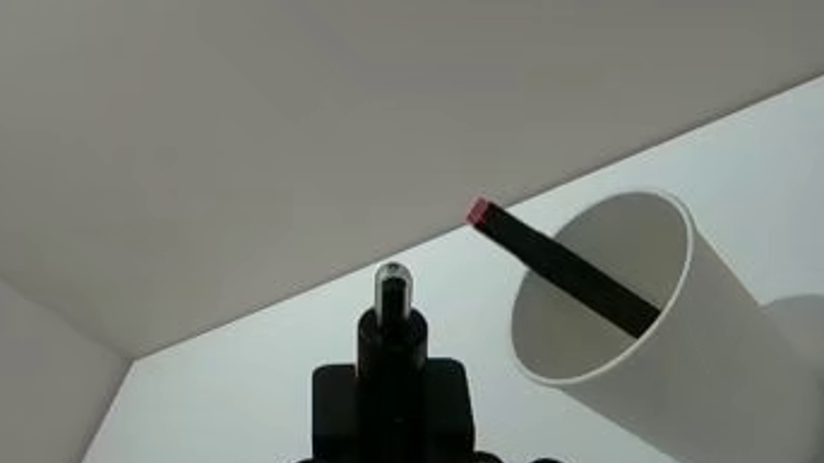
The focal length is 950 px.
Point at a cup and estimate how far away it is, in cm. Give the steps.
Position in the image: (695, 361)
Edge pixels: (632, 433), (726, 266)
Apparent size = sqrt((726 - 632)^2 + (433 - 266)^2) = 192 px
True size: about 7.5 cm
Distance from the camera = focal length * true size / apparent size = 950 * 7.5 / 192 = 37.1 cm
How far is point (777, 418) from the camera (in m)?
0.381
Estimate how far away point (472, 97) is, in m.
0.589
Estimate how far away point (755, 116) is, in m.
0.519
